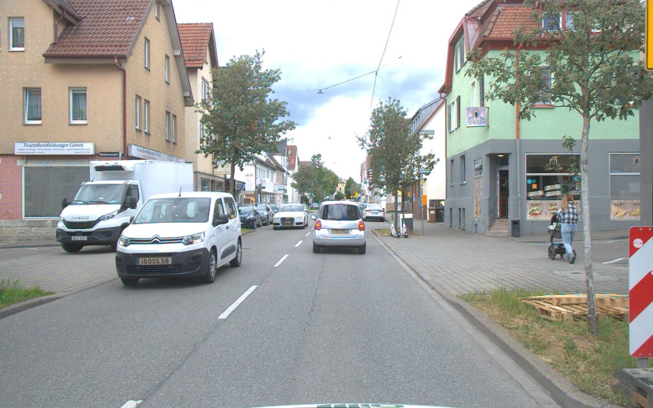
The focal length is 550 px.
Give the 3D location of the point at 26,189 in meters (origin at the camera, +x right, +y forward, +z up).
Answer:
(-13.23, 23.79, 0.48)

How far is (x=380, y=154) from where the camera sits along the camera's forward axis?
1096 inches

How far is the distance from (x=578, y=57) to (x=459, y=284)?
190 inches

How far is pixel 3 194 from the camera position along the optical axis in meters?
23.7

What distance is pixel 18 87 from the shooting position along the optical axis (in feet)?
77.4

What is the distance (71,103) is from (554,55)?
22.2 meters

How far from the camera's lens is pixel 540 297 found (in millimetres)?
7886

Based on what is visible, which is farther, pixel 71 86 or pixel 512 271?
pixel 71 86

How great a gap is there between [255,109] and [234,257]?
57.3 feet

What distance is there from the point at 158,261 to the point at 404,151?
18860mm

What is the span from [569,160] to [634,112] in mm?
21882

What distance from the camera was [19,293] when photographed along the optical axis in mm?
9155

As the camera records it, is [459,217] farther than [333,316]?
Yes

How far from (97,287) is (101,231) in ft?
22.3

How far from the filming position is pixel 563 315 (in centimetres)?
693

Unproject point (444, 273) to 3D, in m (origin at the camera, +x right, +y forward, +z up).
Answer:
(2.53, 12.29, -1.54)

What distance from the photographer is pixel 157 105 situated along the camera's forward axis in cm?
2814

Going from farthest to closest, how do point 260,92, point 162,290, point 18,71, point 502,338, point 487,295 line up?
1. point 260,92
2. point 18,71
3. point 162,290
4. point 487,295
5. point 502,338

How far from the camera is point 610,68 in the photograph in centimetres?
2350

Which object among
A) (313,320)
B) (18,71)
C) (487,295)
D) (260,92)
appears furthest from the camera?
(260,92)

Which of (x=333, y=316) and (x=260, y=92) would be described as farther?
(x=260, y=92)

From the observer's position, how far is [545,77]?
663 cm

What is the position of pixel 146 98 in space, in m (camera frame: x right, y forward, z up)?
(-8.93, 26.49, 4.68)
